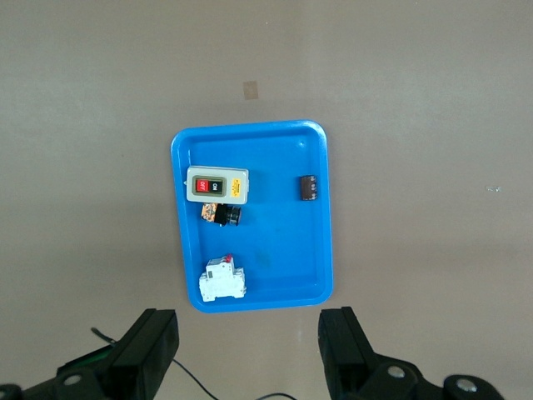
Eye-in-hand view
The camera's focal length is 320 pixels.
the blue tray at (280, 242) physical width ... 0.26 m
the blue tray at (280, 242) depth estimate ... 0.60 m
